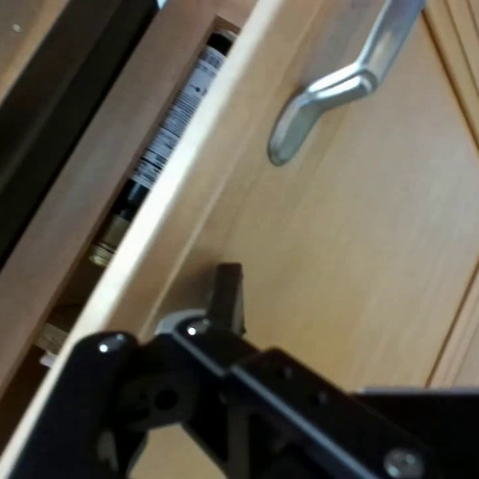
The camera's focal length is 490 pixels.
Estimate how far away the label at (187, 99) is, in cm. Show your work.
Real size ~ 14.0 cm
Edges: (139, 184), (216, 49)
Apparent size = sqrt((216 - 139)**2 + (184 - 49)**2) = 155 px
Distance from the camera = focal length * real size / apparent size = 490 * 14.0 / 155 = 44.3 cm
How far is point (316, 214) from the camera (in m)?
0.214
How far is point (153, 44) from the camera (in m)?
0.401
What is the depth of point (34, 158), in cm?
34.3
